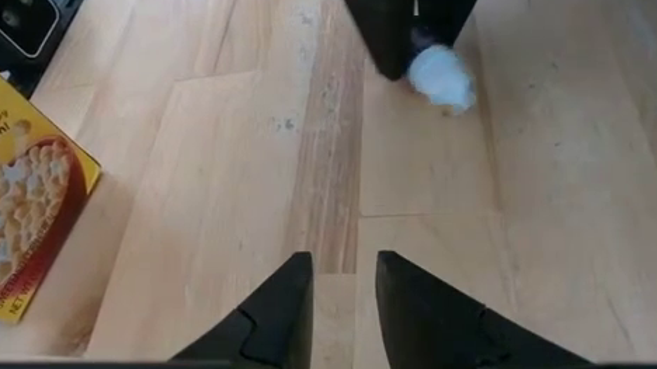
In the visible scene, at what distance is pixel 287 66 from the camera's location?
21.0 cm

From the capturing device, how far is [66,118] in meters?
0.223

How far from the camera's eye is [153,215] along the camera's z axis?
17.8 centimetres

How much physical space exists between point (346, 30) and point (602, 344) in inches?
6.33

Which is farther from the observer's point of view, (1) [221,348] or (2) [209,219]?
(2) [209,219]

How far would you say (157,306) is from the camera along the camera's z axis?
6.12 inches

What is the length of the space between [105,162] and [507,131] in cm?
16.9

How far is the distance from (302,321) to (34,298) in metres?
0.145

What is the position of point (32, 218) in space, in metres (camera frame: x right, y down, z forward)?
(-0.112, 0.013, 0.163)

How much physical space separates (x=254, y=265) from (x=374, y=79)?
0.306ft

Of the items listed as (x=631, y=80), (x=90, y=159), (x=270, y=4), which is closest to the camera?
(x=631, y=80)

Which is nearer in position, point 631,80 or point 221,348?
point 221,348

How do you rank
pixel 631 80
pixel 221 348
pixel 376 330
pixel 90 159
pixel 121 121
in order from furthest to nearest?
pixel 121 121 → pixel 90 159 → pixel 631 80 → pixel 376 330 → pixel 221 348

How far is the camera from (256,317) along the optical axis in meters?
0.070

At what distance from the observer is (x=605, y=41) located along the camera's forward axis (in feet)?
0.590

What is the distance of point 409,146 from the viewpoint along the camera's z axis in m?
0.171

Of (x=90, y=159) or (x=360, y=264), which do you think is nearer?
(x=360, y=264)

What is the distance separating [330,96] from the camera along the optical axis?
0.637 feet

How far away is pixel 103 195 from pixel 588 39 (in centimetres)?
20.6

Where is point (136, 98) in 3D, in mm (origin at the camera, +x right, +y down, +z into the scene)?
(-95, -42, 220)

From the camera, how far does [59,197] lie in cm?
17.5

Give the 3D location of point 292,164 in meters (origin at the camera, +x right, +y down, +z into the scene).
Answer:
(-0.014, -0.008, 0.178)

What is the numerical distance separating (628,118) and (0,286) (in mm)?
226
